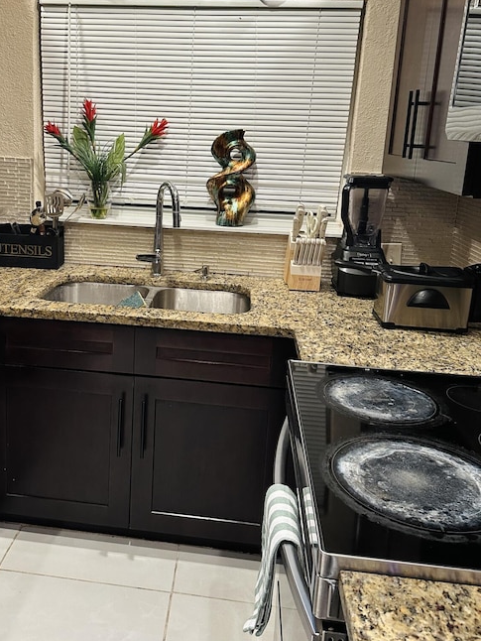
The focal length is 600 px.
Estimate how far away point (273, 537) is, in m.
1.122
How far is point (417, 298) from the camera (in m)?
2.020
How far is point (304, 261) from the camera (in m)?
2.467
